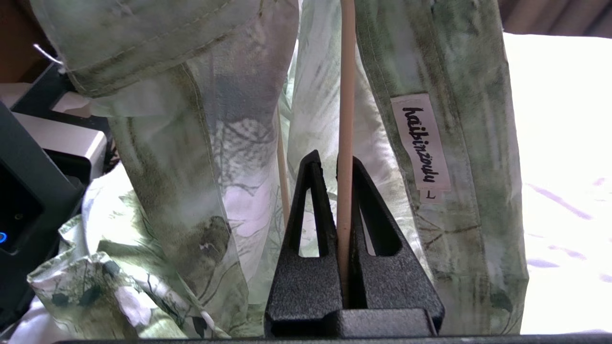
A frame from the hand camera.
| the spot at (73, 158) observed depth | 0.47 meters. |
| the spot at (561, 73) minus the spot at (100, 294) depth | 0.29 meters. |
| viewer distance to the spot at (133, 324) | 0.31 meters. |
| camera range gap the spot at (529, 202) over the spot at (182, 317) | 0.12 meters. |
| depth at the spot at (125, 238) | 0.36 meters. |
| spatial distance the spot at (529, 202) to the spot at (133, 324) | 0.53 meters. |
